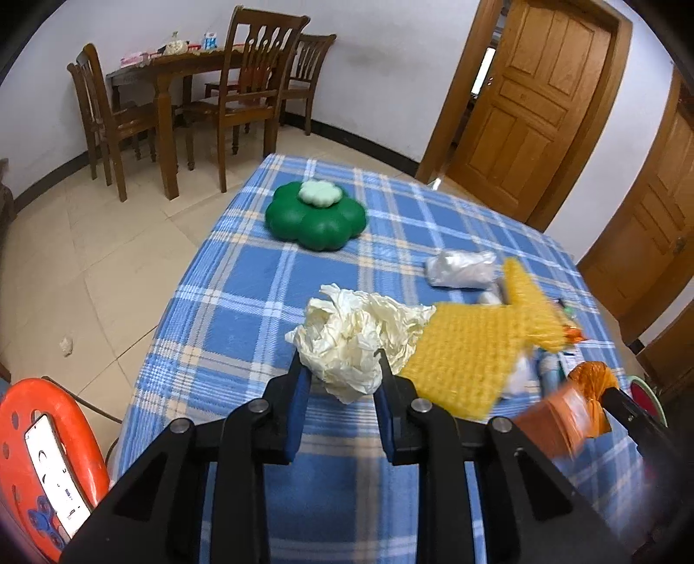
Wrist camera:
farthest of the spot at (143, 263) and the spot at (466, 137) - the spot at (466, 137)
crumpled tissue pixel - (356, 334)
